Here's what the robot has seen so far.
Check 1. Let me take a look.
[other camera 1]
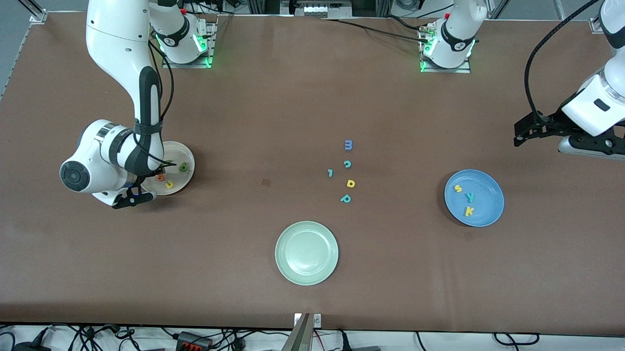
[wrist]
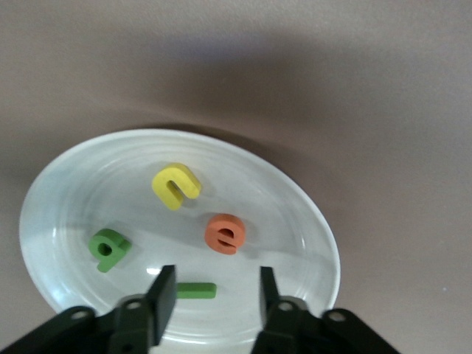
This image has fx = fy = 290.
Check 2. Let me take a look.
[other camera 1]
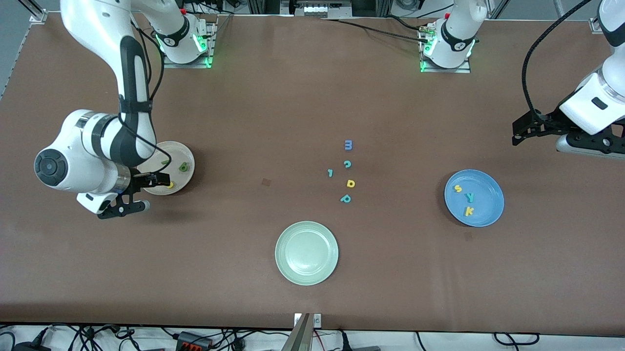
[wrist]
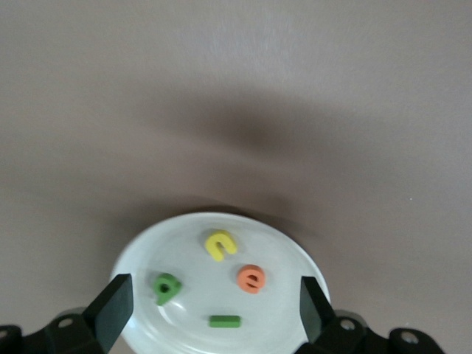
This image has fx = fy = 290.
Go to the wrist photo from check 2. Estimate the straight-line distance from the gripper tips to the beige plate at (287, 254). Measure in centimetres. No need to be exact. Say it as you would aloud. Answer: Ten centimetres
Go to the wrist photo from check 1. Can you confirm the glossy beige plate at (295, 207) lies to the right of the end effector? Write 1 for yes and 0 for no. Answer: 1
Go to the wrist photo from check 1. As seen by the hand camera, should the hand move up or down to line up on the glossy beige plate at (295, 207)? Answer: Up
